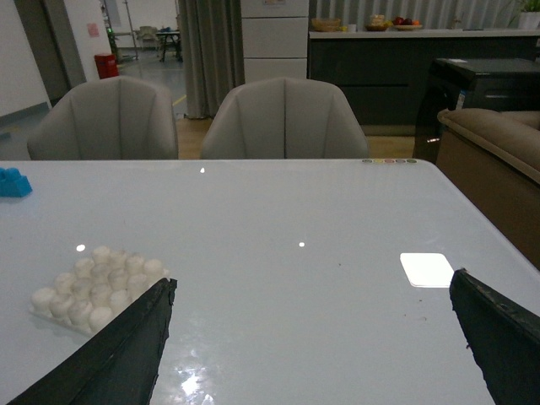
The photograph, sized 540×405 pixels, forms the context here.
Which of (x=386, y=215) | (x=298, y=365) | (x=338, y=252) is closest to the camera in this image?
(x=298, y=365)

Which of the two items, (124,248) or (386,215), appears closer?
(124,248)

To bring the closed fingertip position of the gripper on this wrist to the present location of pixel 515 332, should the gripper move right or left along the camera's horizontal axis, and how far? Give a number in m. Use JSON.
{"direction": "right", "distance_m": 0.047}

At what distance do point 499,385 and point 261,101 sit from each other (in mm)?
975

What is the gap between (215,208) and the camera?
671mm

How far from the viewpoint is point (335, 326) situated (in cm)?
41.1

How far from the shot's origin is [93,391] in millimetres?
64

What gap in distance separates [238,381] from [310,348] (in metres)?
0.090

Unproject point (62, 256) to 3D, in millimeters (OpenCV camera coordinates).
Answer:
(-334, 80, 536)

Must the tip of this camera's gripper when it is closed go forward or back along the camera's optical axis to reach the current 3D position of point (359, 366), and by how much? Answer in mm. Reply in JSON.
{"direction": "forward", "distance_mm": 263}

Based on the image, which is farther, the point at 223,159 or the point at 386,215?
the point at 223,159

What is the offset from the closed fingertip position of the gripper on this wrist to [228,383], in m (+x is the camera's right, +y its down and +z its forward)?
(-0.052, 0.162, 0.247)

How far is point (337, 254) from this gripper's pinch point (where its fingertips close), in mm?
449

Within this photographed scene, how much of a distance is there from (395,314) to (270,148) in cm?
67.5

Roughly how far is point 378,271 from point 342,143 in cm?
55.1

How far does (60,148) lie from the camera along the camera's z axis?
100.4cm

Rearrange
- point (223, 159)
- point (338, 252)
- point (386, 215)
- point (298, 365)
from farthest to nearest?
point (223, 159), point (386, 215), point (338, 252), point (298, 365)

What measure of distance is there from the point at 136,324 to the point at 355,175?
76.0 cm

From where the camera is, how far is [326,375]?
35.5 cm

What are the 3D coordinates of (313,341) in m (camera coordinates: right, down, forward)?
(0.051, 0.158, 0.393)

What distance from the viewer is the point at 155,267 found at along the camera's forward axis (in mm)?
462

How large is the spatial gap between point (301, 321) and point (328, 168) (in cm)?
49.2

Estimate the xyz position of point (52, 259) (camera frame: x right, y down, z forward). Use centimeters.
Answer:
(-34.6, 8.4, 53.0)

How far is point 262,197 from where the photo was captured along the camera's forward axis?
70.7 cm

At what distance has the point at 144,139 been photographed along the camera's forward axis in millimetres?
995

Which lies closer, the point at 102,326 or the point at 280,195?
the point at 102,326

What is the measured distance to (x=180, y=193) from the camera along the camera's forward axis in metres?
0.733
